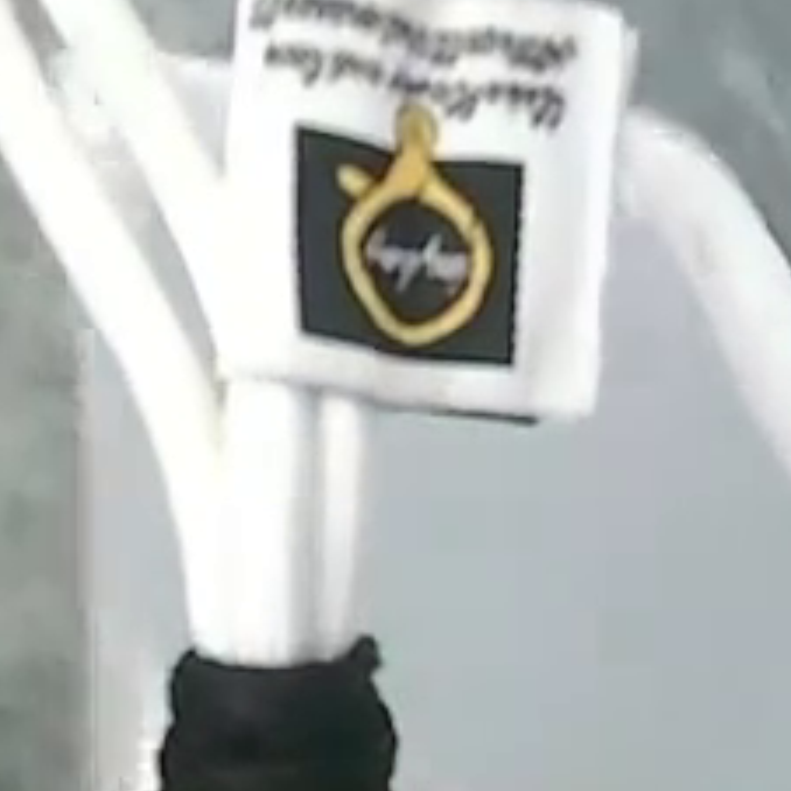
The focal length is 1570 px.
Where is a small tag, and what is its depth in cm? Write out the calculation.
Position in the image: (425, 134)
Endpoints: (228, 170), (611, 211)
Size in the image = √((611 − 228)² + (211 − 170)²) = 385 px
True size ≈ 2.8 cm
Depth = focal length × true size / size in the image = 1570 × 2.8 / 385 = 11.4 cm
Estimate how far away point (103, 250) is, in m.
0.13
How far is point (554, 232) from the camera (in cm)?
11.5
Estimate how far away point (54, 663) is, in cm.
28.9
